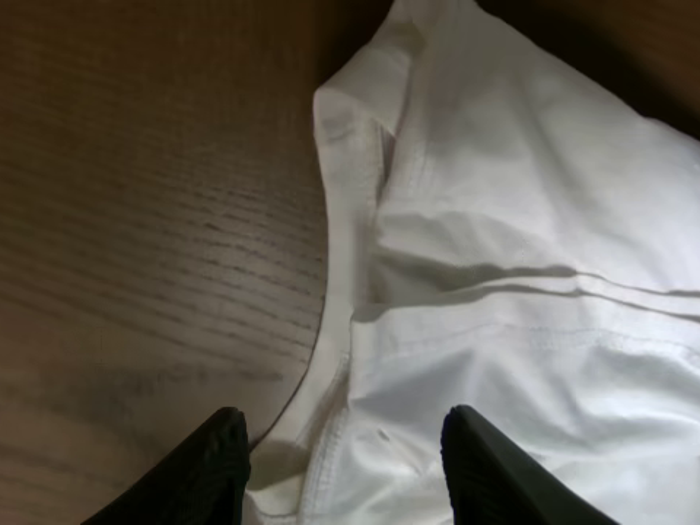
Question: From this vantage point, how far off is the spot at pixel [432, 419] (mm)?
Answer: ~186 mm

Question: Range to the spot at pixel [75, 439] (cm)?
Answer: ~20.9 cm

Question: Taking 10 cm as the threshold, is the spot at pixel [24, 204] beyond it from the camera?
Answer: yes

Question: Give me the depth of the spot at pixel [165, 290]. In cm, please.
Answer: ~18.7 cm

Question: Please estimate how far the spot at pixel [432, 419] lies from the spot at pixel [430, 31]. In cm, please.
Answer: ~14.1 cm

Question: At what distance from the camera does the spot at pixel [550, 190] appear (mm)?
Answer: ~158 mm

